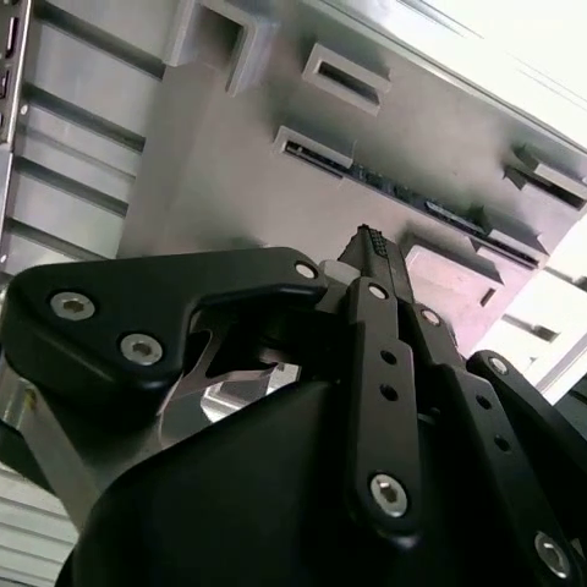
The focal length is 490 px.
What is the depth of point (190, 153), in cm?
24.2
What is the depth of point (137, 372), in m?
0.07
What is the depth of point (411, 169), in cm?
24.2
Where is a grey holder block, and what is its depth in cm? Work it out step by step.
Position in the image: (330, 72)
Edge pixels: (309, 58), (381, 94)
Span in the image = sqrt((381 - 309)**2 + (94 - 58)**2) = 80 px
Actual span ~ 3.5 cm
Distance = focal length * actual span / span in the image = 490 * 3.5 / 80 = 21.4 cm
